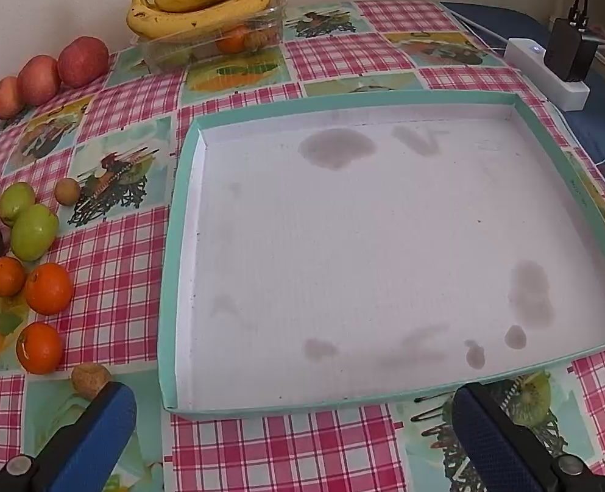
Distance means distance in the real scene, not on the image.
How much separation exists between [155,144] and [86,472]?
314mm

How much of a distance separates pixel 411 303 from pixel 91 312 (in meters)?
0.216

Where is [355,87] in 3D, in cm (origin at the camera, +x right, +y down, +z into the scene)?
(5.1, -15.3, 33.5)

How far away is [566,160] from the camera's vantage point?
236 millimetres

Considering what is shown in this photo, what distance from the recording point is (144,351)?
0.213m

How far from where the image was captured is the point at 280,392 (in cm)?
19.2

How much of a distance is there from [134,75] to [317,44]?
0.787 ft

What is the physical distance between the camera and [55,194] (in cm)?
28.3

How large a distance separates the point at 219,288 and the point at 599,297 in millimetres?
263

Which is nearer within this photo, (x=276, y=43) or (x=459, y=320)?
(x=459, y=320)

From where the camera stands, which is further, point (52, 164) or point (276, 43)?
point (276, 43)

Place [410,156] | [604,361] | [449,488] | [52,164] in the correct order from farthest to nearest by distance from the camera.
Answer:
1. [52,164]
2. [410,156]
3. [604,361]
4. [449,488]

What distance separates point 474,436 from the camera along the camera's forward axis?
0.084m

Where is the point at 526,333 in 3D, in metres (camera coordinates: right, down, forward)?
(0.137, 0.050, 0.194)

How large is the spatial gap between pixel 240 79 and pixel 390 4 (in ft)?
0.970

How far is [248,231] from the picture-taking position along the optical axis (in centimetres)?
25.3

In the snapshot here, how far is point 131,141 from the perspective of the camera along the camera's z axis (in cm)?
33.2

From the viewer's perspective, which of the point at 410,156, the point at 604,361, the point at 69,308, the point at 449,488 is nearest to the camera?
the point at 449,488

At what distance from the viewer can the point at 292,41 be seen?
42.3 centimetres

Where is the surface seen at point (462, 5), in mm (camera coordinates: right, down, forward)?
(264, -404, 486)

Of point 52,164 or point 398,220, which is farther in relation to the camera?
point 52,164

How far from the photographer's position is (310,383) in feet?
0.633

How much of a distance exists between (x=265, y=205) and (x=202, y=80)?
0.679 ft
